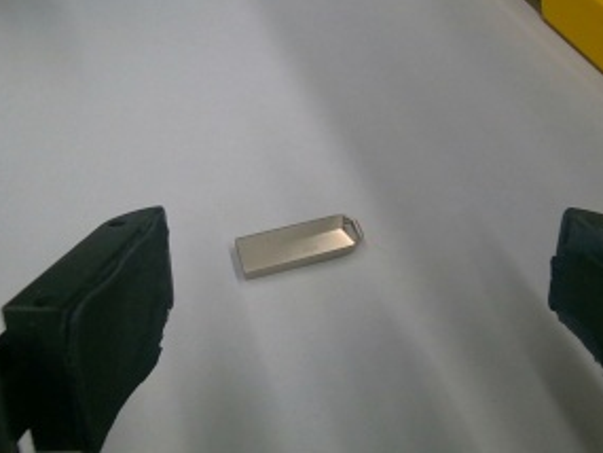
What is the depth value of the little metal stick at (x=297, y=244)? [cm]
14.2 cm
What is the longest dimension of the little metal stick at (x=297, y=244)? [cm]
4.0 cm
